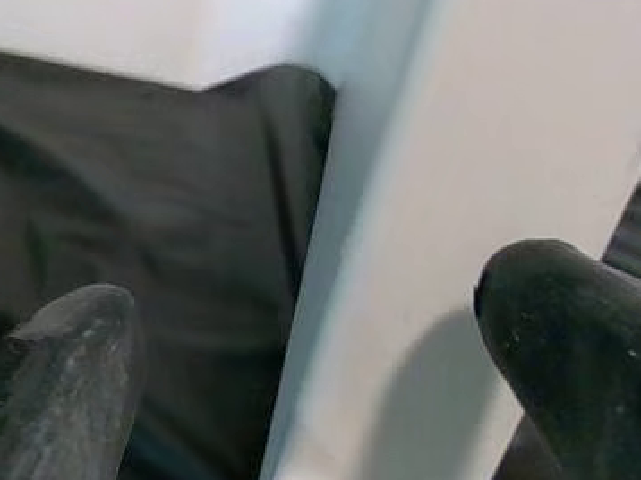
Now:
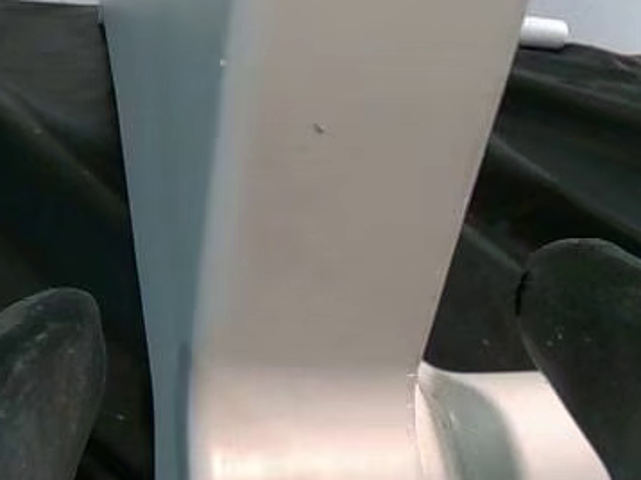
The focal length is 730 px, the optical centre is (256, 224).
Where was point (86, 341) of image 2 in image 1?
on the gripper
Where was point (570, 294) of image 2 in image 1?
on the gripper
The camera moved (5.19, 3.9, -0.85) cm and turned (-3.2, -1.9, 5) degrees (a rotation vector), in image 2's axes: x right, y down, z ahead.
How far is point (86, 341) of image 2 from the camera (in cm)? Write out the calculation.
In image 1: it moves with the camera, so can't triangulate
Depth by eye ≈ 9.5 cm
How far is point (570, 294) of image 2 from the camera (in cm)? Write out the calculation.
In image 1: it moves with the camera, so can't triangulate
Depth by eye ≈ 9.2 cm
